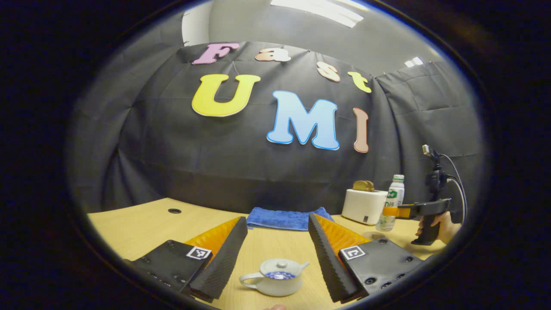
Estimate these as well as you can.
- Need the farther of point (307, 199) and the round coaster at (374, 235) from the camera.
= point (307, 199)
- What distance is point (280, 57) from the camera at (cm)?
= 72.4
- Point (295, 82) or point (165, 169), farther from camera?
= point (295, 82)
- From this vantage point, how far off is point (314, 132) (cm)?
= 66.3
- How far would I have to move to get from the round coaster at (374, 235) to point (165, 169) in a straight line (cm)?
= 97.1
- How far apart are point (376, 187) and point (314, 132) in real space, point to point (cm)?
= 56.0
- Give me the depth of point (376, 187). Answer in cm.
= 67.2
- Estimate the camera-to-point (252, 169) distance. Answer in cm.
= 60.5
